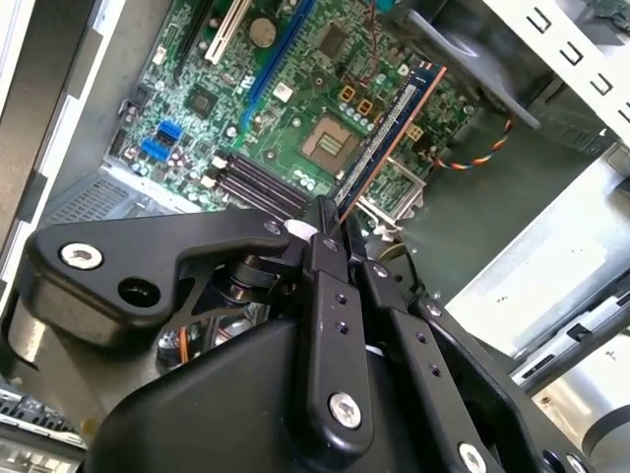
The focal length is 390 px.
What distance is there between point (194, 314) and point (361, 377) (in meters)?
0.046

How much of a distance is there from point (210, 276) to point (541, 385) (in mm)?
279

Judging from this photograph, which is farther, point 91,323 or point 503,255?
point 503,255

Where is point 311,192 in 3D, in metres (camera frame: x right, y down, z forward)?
(-0.002, -0.040, 0.365)

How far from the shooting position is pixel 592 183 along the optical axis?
8.50 inches

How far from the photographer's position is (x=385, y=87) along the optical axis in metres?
0.324

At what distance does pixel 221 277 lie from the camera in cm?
10.1

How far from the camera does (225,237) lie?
93 millimetres

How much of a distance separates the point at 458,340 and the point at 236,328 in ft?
1.170

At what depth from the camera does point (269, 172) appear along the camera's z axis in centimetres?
34.8

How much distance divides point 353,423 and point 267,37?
30.1cm

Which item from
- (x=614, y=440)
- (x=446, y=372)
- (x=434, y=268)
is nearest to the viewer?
(x=446, y=372)

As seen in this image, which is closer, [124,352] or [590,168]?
[124,352]

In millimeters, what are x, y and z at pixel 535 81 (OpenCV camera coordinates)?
(111, -78, 194)

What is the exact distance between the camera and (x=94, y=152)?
0.321 m

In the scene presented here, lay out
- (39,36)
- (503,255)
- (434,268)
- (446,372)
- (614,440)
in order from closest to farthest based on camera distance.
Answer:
(446,372) < (39,36) < (503,255) < (434,268) < (614,440)

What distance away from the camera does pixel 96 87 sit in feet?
0.823

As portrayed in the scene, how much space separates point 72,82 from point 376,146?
141 millimetres

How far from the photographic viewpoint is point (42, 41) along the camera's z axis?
164 millimetres

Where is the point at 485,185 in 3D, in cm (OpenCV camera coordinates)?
(12.6, -3.6, 28.3)

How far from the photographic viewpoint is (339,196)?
0.498 ft

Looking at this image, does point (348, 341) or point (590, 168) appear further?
point (590, 168)

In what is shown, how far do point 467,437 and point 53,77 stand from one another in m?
0.205
